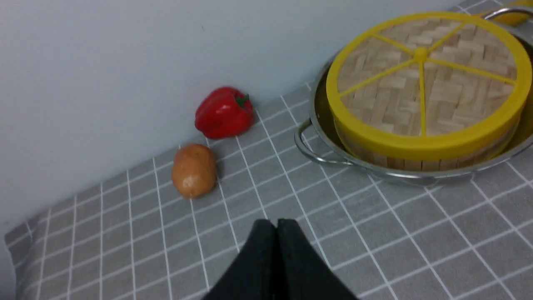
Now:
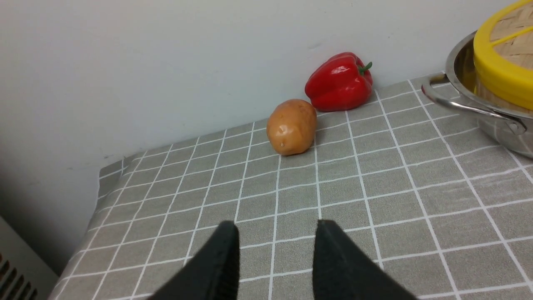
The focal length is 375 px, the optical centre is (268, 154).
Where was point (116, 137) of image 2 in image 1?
[11, 203]
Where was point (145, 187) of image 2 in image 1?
[66, 254]
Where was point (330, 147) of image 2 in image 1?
[232, 180]
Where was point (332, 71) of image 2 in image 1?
[217, 111]
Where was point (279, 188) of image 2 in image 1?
[199, 232]
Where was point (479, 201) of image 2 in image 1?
[350, 220]
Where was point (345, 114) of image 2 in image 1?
[236, 140]
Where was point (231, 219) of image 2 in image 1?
[164, 273]
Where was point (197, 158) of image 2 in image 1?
[108, 210]
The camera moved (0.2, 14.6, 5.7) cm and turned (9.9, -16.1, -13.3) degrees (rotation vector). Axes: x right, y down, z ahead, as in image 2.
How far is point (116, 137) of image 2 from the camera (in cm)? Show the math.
Match in image 1: (11, 203)
Lens distortion: small
Without the rotation = (11, 203) rotated by (-9.9, 16.1, 13.3) degrees = (129, 216)
Disparity in y = 216 - 137 = 79 px
Pixels from centre = 216 - 154 = 62 px
Depth = (focal length · move down - pixels from centre · move ahead) / disparity = (375 · 14.6 - 62 · 5.7) / 79 = (5475 - 353.4) / 79 = 5121.6 / 79 = 64.8 cm
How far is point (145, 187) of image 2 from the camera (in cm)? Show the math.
Match in image 1: (66, 254)
Lens distortion: small
Without the rotation = (66, 254) rotated by (-9.9, 16.1, 13.3) degrees = (157, 276)
Disparity in y = 276 - 187 = 89 px
Pixels from centre = 276 - 154 = 122 px
Depth = (focal length · move down - pixels from centre · move ahead) / disparity = (375 · 14.6 - 122 · 5.7) / 89 = (5475 - 695.4) / 89 = 4779.6 / 89 = 53.7 cm
